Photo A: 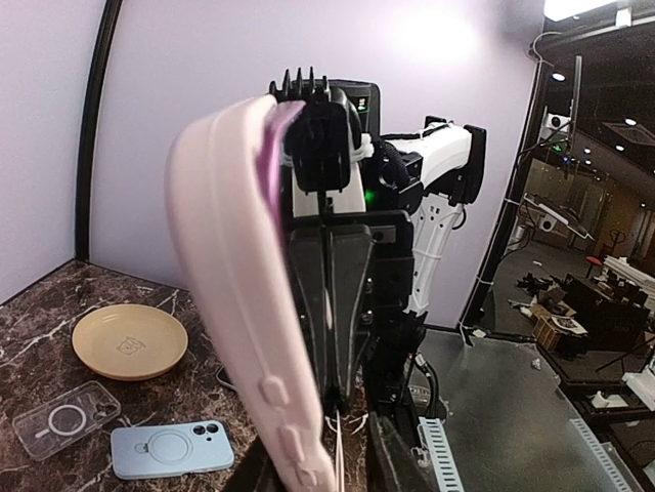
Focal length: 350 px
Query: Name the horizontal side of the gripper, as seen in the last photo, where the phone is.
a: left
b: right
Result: a
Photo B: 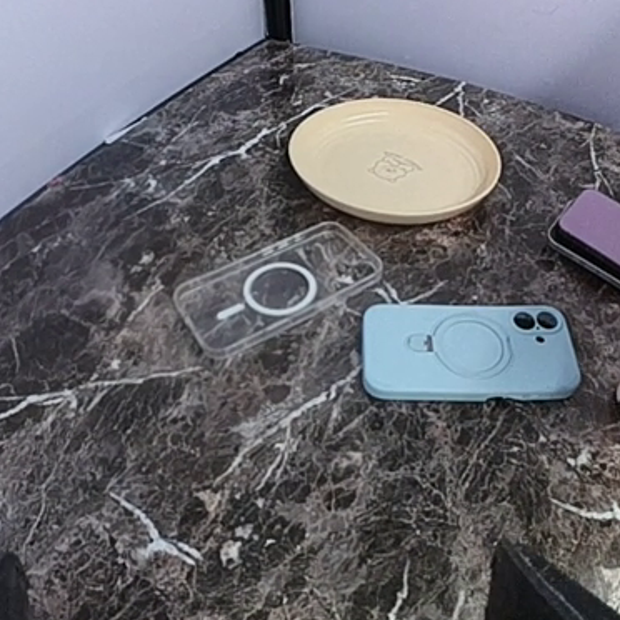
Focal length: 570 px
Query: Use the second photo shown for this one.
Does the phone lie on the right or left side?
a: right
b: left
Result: a
